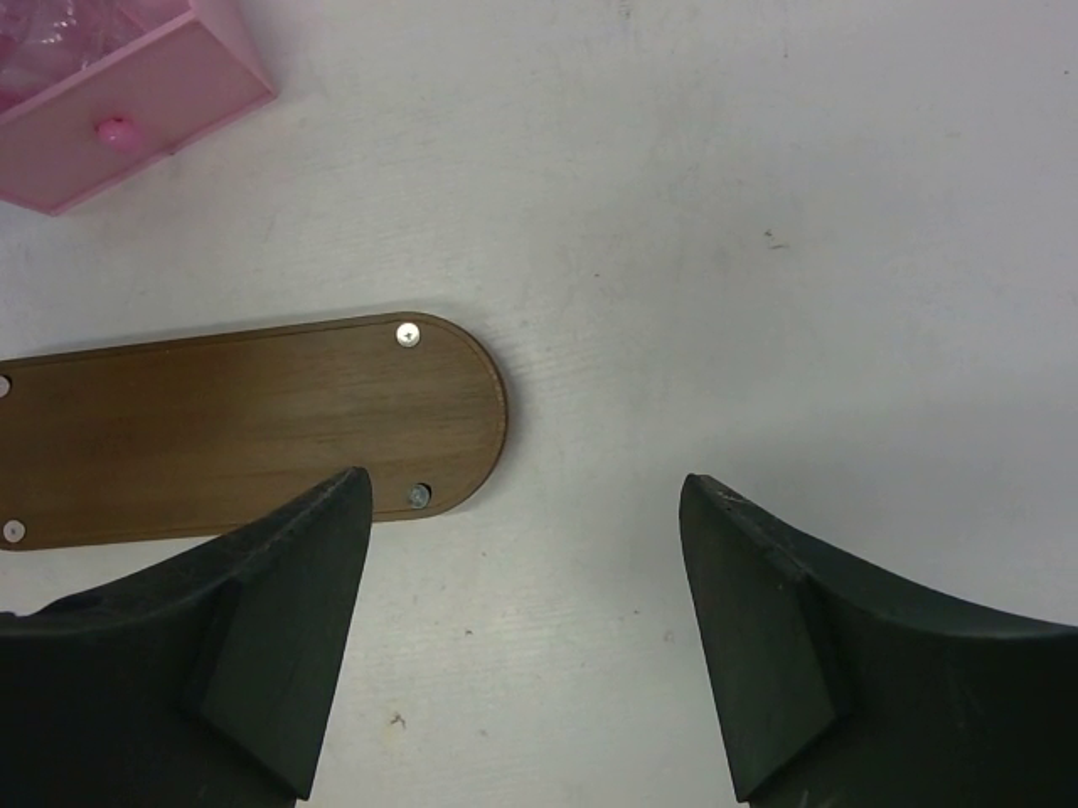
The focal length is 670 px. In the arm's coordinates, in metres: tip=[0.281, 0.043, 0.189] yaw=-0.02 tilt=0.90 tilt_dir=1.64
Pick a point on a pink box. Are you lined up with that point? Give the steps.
Pink box: pixel (189, 76)
Spot straight below the gripper: (569, 448)
Gap right in the image ~ -0.177 m
Gap up in the image ~ 0.176 m
Image right, in the arm's axes = (cos(yaw), sin(yaw)) = (cos(-0.02), sin(-0.02)) = (1.000, -0.020)
Image up, in the arm's axes = (-sin(yaw), cos(yaw)) = (0.020, 1.000)
Move = gap right * image right + gap up * image up = -0.177 * (1.000, -0.020) + 0.176 * (0.020, 1.000) = (-0.173, 0.180) m
Goal = tip + move = (0.281, 0.043) + (-0.173, 0.180) = (0.108, 0.223) m
Distance to move = sqrt((-0.173)**2 + 0.180**2) = 0.250 m
Lined up (within 0.02 m)? 0.250 >= 0.02, so no
